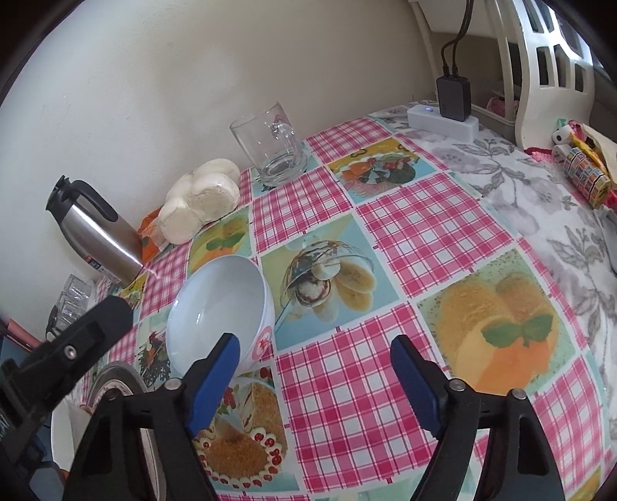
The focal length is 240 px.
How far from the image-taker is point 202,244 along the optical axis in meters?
0.337

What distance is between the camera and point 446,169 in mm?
239

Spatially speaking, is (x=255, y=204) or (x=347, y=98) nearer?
(x=255, y=204)

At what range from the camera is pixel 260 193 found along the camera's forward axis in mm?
362

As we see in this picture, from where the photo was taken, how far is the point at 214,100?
1.121ft

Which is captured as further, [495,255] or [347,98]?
[347,98]

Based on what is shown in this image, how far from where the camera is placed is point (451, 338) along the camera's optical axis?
15.1 cm

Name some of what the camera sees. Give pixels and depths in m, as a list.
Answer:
- bowl [219,305]: 0.215 m

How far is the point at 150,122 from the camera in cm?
32.5

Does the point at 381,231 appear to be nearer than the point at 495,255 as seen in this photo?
No

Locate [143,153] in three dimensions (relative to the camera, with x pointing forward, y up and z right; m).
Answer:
(0.367, 0.255, -0.366)

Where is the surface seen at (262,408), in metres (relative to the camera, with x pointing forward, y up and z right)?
(0.176, -0.117, -0.043)

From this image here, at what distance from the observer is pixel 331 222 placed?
257 mm

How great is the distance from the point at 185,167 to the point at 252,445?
0.516 meters

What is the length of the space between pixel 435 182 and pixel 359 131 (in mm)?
189

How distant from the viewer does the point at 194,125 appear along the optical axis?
0.368 metres

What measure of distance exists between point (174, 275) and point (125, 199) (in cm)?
31.5

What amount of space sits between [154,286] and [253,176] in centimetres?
26.6
